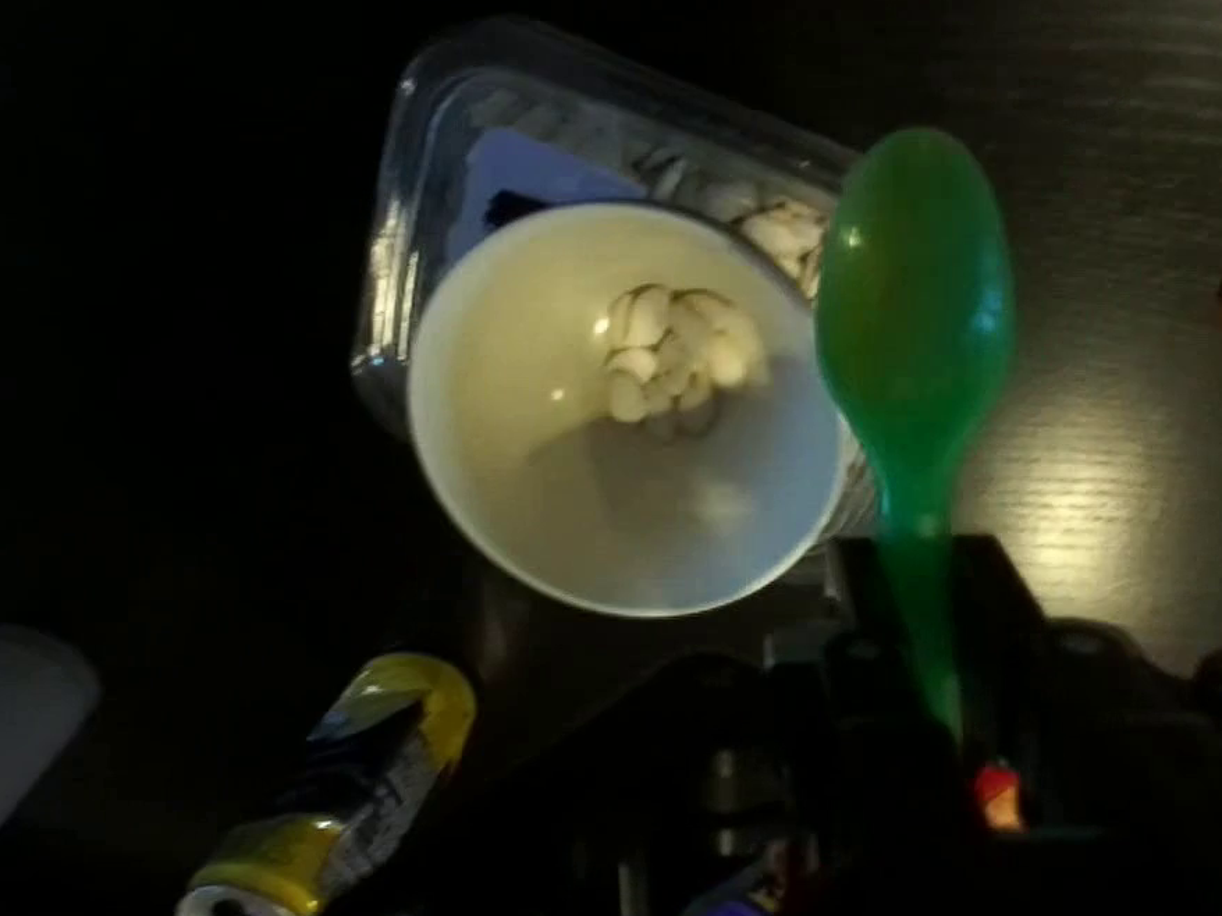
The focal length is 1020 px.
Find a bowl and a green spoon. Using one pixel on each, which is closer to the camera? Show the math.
Bowl: pixel (646, 528), depth ≈ 30.5 cm
Green spoon: pixel (917, 280), depth ≈ 15.5 cm
Comparison: 15.5 < 30.5
Closer to the camera: green spoon
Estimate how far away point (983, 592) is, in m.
0.148
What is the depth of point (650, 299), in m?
0.303
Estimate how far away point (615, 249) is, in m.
0.274
